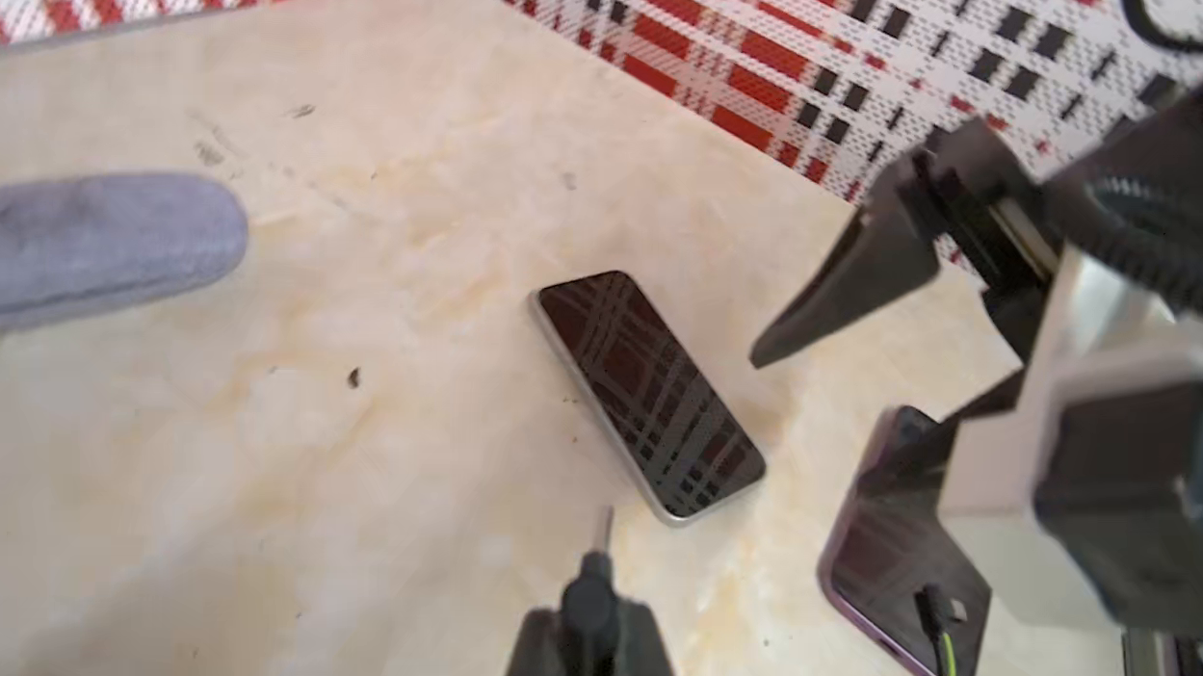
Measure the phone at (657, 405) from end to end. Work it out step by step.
True span ≈ 14.4 cm
Endpoints: (577, 280), (720, 503)
Span in pixels = √((720 − 577)² + (503 − 280)²) = 265 px
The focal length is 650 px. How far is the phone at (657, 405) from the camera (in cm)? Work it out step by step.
Depth = focal length × true span / span in pixels = 650 × 14.4 / 265 = 35.3 cm
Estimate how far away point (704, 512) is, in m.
0.311
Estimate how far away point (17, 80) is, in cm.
40.2
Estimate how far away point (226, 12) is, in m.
0.523
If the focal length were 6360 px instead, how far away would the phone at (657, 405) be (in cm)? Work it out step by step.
Depth = focal length × true span / span in pixels = 6360 × 14.4 / 265 = 345.6 cm
